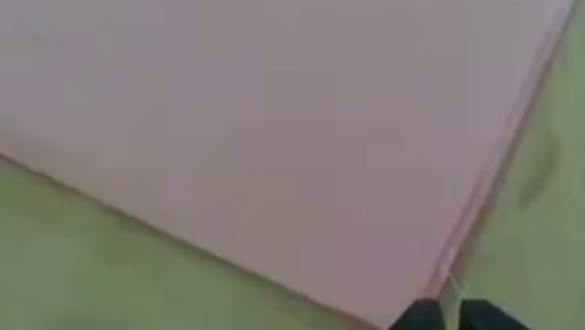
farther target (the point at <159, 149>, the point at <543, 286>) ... point at <159, 149>
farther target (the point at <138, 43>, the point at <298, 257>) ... point at <138, 43>
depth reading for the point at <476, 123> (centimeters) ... 15
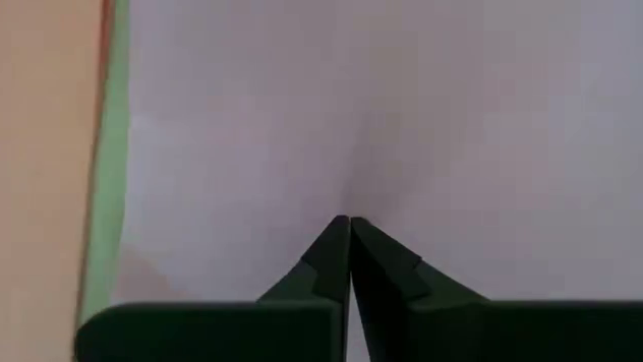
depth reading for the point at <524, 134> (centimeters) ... 11
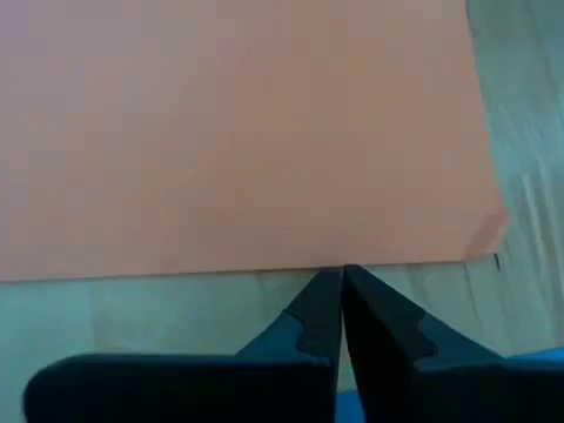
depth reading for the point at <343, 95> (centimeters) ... 13
